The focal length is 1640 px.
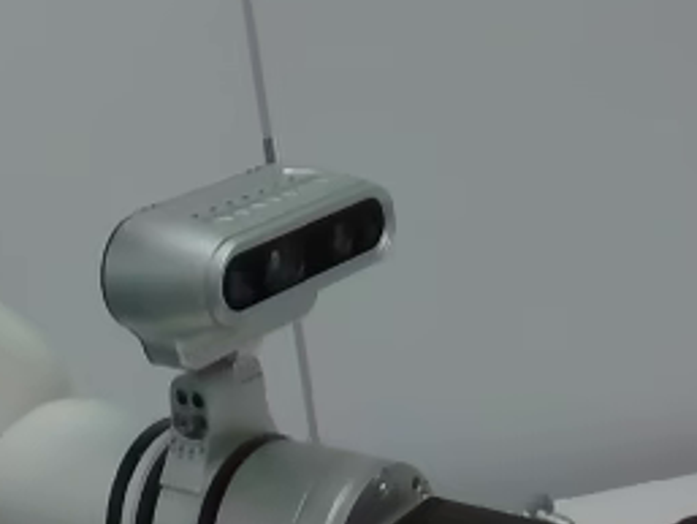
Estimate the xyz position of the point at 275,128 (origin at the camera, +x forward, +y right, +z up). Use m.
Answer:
(0.869, -0.039, 0.071)

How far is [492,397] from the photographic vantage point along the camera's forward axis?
2.982ft

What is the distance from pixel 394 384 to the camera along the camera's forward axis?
2.953ft

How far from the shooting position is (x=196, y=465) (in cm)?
52.5

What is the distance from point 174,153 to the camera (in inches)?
34.00

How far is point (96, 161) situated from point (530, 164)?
0.769ft

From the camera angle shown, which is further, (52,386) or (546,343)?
(546,343)

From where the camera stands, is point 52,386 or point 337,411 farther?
point 337,411

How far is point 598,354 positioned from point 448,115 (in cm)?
15.8

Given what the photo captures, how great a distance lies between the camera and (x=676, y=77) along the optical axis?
2.946 feet

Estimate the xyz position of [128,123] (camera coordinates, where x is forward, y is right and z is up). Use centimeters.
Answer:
(85.7, -11.5, 7.3)

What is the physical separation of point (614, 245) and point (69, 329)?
300mm

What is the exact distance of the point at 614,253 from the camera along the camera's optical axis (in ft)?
2.98

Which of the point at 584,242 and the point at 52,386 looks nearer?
the point at 52,386

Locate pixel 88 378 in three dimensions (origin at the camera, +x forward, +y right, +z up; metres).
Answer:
(0.875, -0.138, -0.062)

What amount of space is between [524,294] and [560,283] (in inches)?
0.81

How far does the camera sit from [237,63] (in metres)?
0.86

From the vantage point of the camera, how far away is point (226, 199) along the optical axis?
1.707ft

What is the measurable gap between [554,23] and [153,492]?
44.1 cm

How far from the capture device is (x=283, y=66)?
865mm

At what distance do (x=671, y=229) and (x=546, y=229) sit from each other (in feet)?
0.23
